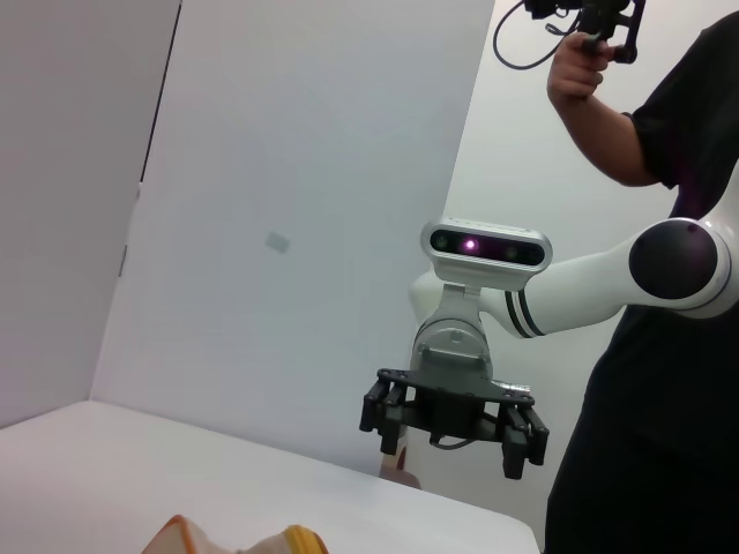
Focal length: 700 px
**What's the distance between the point at x=472, y=534 and the point at x=327, y=276?
(A) 69.2cm
(B) 37.4cm**
B

**Can you tell how far the point at x=472, y=534 is from the camera?
(A) 49.6cm
(B) 81.2cm**
B

**Let me know the depth of the point at x=327, y=276.
(A) 95.7cm
(B) 64.1cm
(C) 42.9cm**
A

**Can you tell how far the point at x=232, y=389 is from the camera?
(A) 909.5cm
(B) 97.1cm
(C) 431.5cm
(D) 204.7cm**
B

